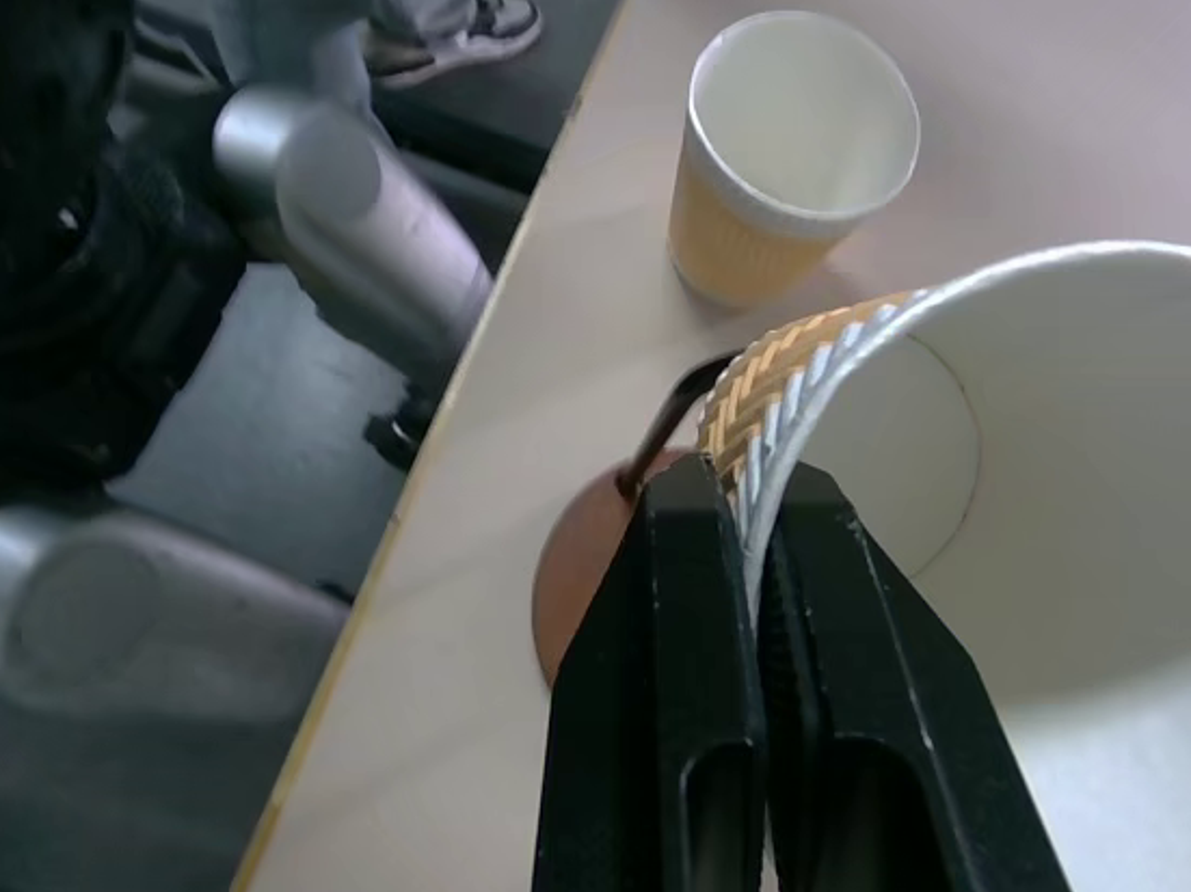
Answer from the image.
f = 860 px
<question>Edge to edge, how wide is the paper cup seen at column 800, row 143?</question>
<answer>Approximately 7.1 centimetres.</answer>
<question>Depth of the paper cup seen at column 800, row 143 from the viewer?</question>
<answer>Approximately 31.6 centimetres.</answer>
